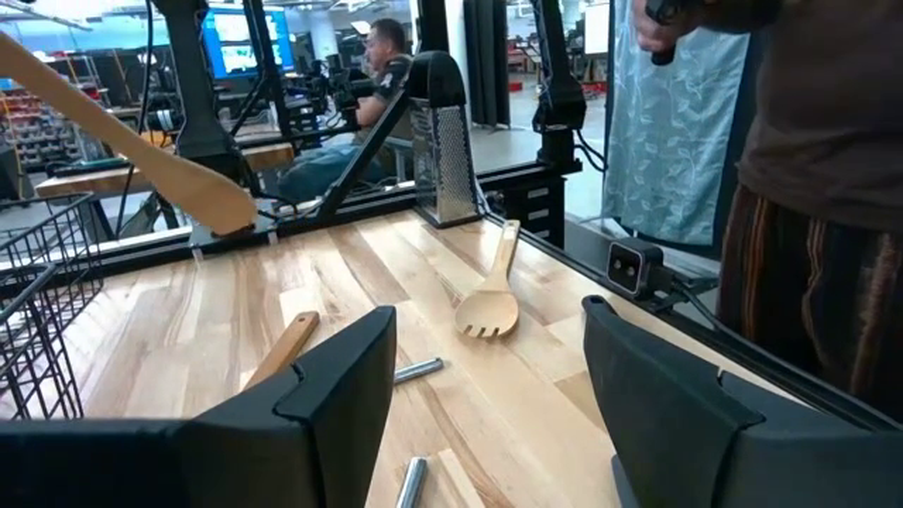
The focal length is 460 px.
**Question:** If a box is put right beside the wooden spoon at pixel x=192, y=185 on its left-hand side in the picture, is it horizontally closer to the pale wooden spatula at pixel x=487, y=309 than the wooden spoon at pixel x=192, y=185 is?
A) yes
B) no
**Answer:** B)

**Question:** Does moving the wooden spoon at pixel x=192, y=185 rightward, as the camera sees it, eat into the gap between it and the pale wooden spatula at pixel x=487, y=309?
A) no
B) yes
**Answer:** B)

